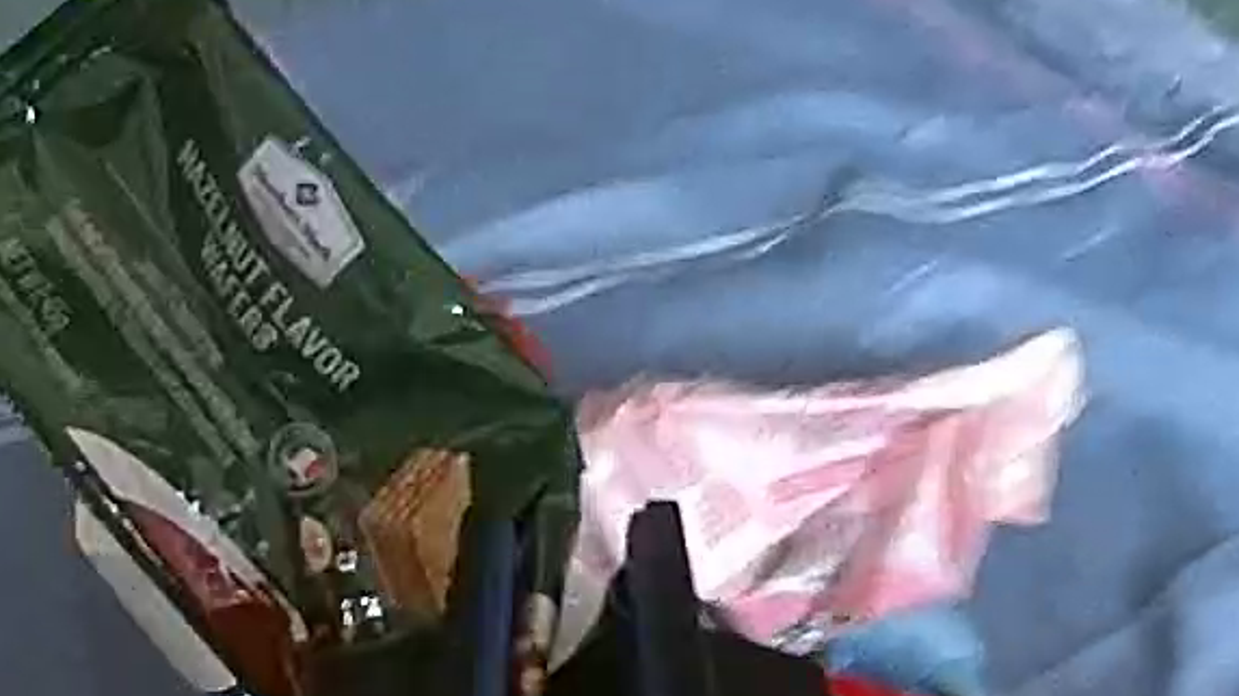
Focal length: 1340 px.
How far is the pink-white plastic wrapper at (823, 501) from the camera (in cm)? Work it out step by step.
True span ~ 5.7 cm
Opposite edges: (809, 387), (840, 633)
Span in pixels = sqrt((840 - 809)**2 + (633 - 387)**2) = 248 px
Depth = focal length * true span / span in pixels = 1340 * 5.7 / 248 = 30.8 cm
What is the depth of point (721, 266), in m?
0.471
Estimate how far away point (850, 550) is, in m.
0.287
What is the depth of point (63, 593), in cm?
33.6
